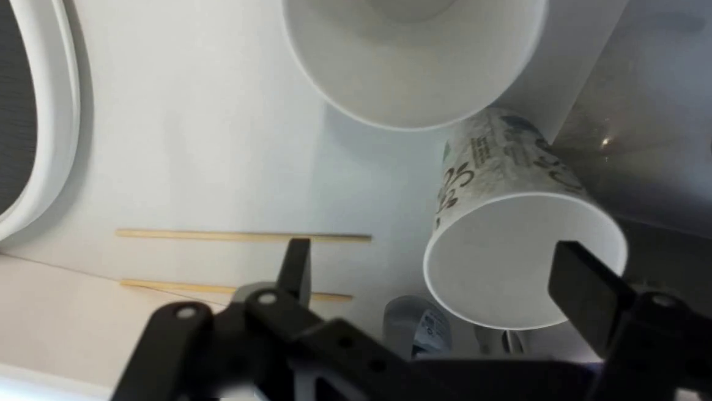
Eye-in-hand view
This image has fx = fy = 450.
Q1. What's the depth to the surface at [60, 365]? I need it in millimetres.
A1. 356 mm.

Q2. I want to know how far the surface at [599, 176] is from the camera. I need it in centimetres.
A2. 50.4 cm.

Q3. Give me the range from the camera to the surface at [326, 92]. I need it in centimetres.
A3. 17.1 cm.

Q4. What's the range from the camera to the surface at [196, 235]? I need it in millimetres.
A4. 381 mm.

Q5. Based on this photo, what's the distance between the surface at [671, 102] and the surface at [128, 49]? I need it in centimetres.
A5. 48.4 cm.

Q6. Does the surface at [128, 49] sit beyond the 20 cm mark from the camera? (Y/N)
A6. Y.

